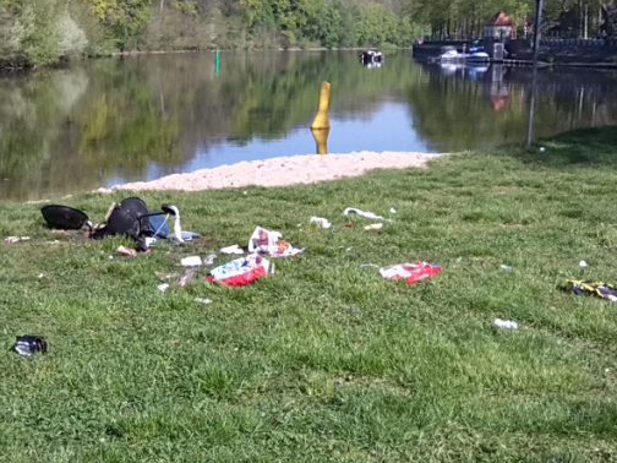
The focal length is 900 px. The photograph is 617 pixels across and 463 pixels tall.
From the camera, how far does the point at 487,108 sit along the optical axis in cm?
3907

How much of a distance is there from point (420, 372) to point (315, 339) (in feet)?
2.58

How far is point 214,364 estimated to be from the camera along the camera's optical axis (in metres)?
5.31

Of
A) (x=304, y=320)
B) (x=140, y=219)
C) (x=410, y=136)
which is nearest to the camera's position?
(x=304, y=320)

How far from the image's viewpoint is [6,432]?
14.3ft

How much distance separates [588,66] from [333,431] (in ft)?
253

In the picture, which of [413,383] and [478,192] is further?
[478,192]

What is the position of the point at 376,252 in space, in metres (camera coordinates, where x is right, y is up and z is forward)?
(0.64, -0.21, 8.72)

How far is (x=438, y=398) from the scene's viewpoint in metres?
5.00

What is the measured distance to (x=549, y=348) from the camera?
19.4 feet

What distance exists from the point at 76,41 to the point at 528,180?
189 feet

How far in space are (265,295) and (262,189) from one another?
23.1ft

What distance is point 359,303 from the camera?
6.87 m

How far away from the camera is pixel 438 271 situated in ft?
25.9

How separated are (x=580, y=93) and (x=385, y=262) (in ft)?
136

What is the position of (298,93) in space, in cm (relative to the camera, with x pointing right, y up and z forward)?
(-61, 731, 4797)

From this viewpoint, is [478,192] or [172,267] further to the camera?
[478,192]

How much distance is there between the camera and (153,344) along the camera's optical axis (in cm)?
575

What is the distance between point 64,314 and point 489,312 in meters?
3.09

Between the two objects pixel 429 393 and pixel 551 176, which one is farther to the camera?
pixel 551 176

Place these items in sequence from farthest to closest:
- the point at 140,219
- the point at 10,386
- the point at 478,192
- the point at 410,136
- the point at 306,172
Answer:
the point at 410,136, the point at 306,172, the point at 478,192, the point at 140,219, the point at 10,386

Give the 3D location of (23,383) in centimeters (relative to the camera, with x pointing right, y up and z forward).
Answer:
(-164, -88, 501)

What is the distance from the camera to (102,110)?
34.2 m
